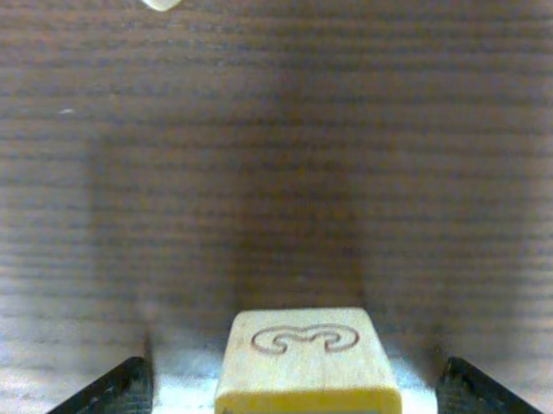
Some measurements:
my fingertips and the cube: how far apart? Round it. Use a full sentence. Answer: The cube lies roughly 3 cm from the fingertips.
